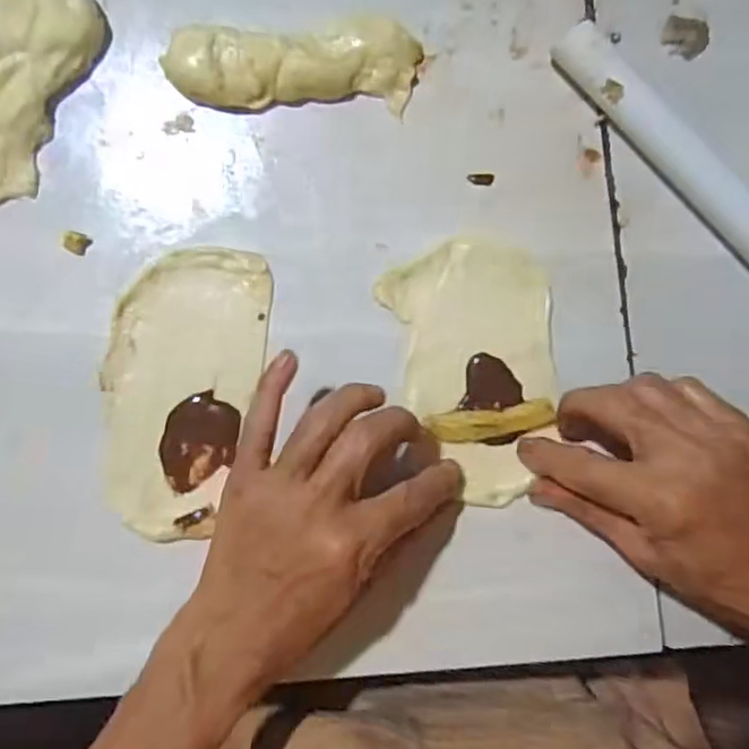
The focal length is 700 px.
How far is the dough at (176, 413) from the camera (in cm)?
38.1
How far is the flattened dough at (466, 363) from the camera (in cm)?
38.0
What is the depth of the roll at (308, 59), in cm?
38.5
